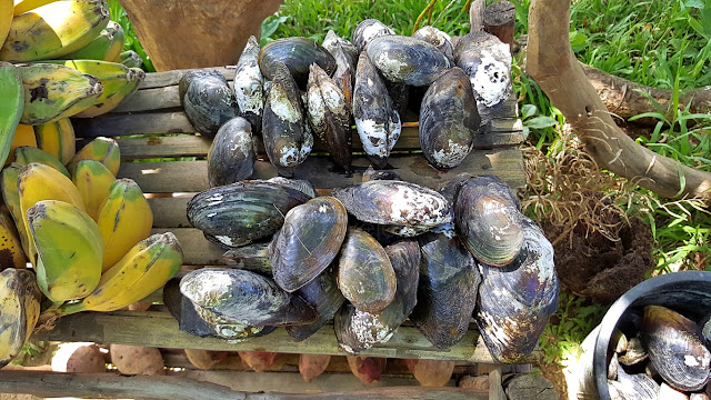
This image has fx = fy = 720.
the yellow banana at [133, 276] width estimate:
1.8 inches.
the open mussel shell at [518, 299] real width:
3.0 inches.
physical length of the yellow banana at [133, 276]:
5.4 inches.
